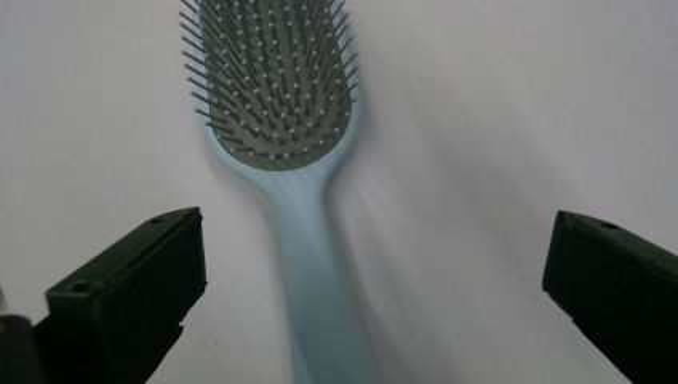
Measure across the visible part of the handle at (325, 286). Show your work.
Actual size ~ 2.7 cm
Endpoints: (287, 296), (349, 281)
Size in the image = sqrt((349 - 287)**2 + (296 - 281)**2) = 64 px
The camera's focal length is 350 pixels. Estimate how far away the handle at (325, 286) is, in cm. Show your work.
Distance = focal length * actual size / size in the image = 350 * 2.7 / 64 = 14.8 cm
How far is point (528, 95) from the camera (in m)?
0.172
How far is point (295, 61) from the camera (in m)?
0.152
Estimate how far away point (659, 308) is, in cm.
6.2
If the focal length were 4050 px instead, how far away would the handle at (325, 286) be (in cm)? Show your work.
Distance = focal length * actual size / size in the image = 4050 * 2.7 / 64 = 170.9 cm
